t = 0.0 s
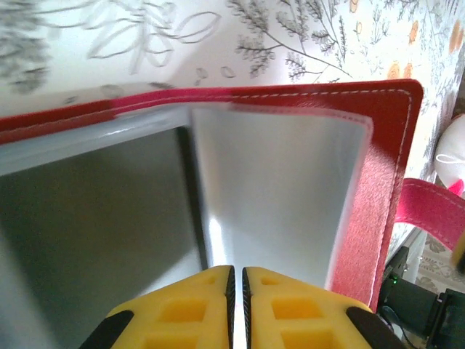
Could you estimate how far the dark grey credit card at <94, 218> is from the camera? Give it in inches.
Around 3.4 inches.
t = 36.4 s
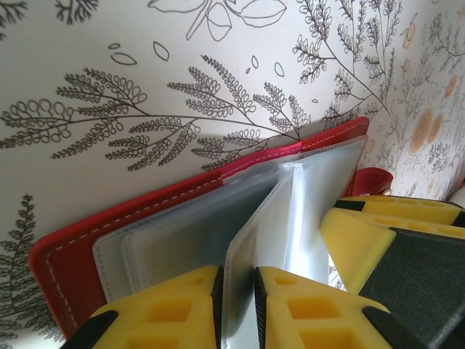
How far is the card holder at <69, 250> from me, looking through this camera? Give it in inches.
Around 2.9 inches.
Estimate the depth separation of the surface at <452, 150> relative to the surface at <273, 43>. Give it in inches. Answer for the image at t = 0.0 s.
Around 11.6 inches.
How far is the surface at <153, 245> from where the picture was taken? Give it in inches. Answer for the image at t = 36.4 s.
Around 3.4 inches.
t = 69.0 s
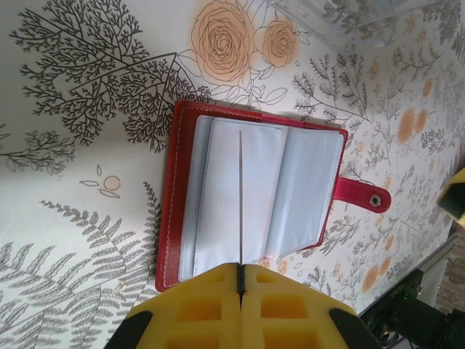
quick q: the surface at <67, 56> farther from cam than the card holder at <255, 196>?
Nope.
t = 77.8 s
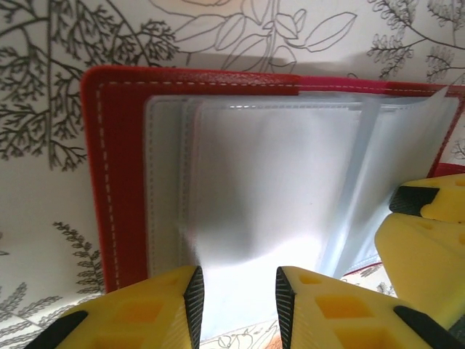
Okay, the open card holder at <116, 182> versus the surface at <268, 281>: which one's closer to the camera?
The open card holder at <116, 182>.
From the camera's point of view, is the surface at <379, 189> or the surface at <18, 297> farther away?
The surface at <379, 189>.
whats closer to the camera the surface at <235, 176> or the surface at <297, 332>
The surface at <297, 332>.
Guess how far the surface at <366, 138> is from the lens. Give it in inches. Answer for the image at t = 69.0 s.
Around 10.5 inches.
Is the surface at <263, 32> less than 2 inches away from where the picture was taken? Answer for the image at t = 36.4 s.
Nope.
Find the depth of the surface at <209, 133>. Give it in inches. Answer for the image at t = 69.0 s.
Around 5.8 inches.
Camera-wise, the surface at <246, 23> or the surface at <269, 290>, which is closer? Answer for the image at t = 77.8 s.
The surface at <246, 23>.
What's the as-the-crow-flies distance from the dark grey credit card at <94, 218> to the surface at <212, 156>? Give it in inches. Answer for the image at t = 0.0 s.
Around 1.8 inches.
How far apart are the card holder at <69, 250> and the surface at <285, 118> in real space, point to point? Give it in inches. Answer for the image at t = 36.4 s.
Around 3.5 inches.
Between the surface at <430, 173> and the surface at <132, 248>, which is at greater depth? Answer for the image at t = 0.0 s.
The surface at <430, 173>.
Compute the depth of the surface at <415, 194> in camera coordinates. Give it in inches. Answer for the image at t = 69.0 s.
Around 15.6 inches.
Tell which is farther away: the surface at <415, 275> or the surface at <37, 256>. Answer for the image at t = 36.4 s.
The surface at <415, 275>.
